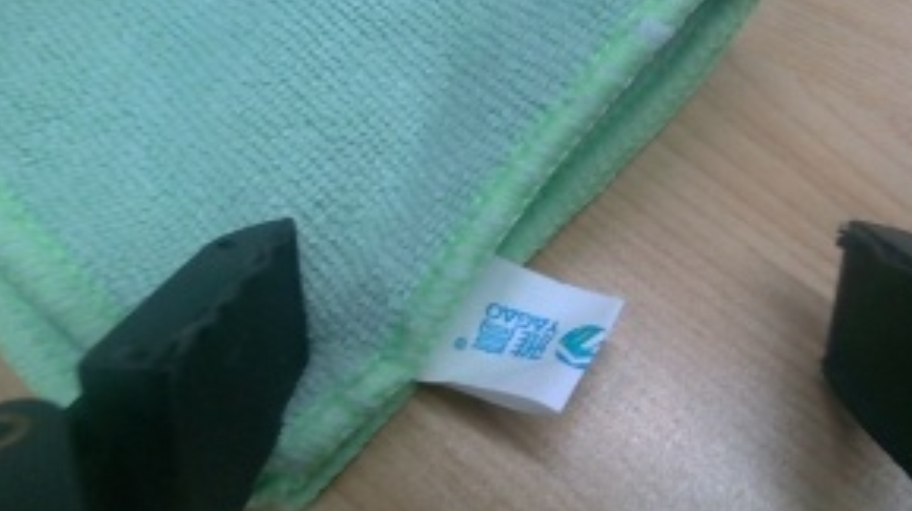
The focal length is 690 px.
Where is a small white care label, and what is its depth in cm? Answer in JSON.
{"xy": [528, 329], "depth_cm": 8.8}
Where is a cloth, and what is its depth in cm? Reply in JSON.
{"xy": [190, 39], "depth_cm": 10.8}
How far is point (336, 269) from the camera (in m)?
0.09
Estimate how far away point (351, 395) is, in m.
0.08
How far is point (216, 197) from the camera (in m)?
0.10
